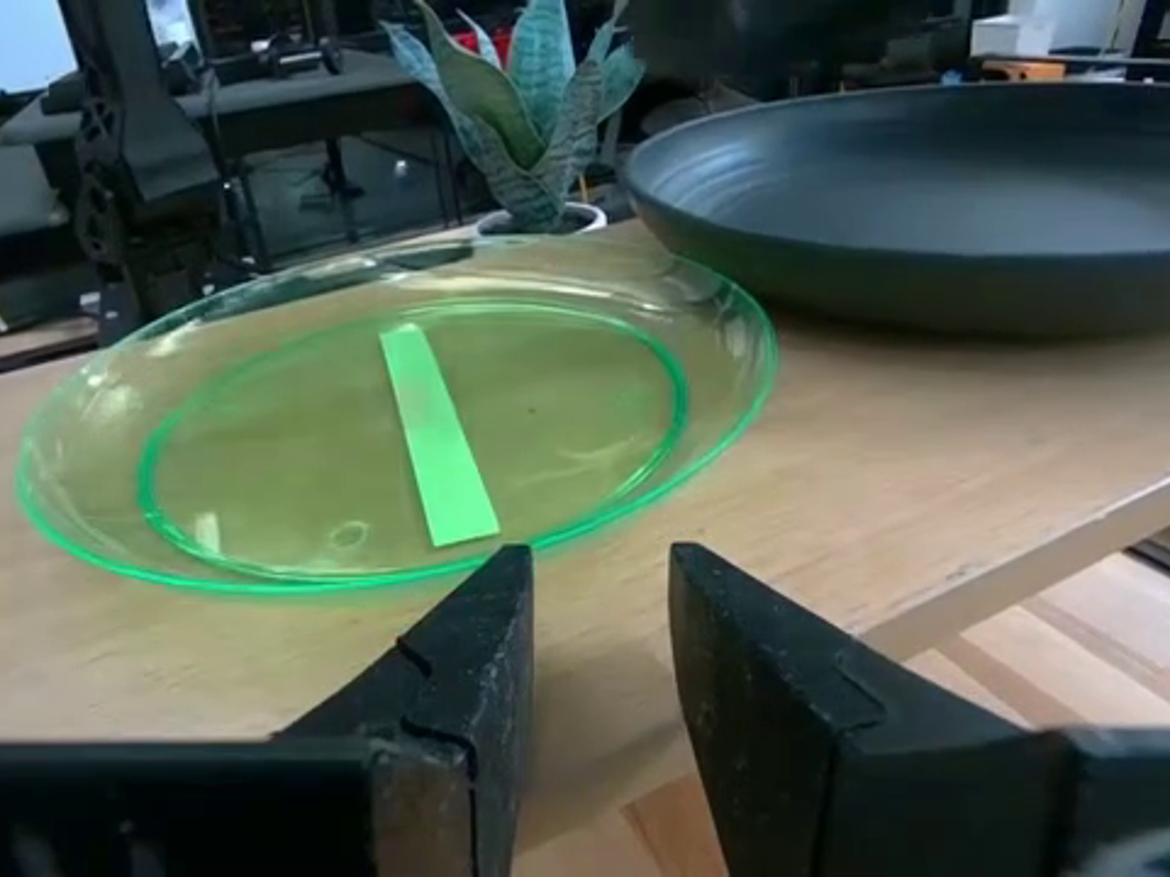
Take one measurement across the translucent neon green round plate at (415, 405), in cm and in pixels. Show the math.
Real size: about 17.5 cm
Edge pixels: (19, 478), (774, 353)
Apparent size = sqrt((774 - 19)^2 + (478 - 353)^2) = 765 px
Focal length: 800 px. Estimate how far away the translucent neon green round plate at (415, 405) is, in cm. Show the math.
Depth = focal length * real size / apparent size = 800 * 17.5 / 765 = 18.3 cm
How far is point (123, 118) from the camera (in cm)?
49.4
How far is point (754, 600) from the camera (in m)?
0.09
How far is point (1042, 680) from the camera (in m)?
0.28
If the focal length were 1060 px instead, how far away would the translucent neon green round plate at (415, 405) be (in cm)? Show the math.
Depth = focal length * real size / apparent size = 1060 * 17.5 / 765 = 24.2 cm
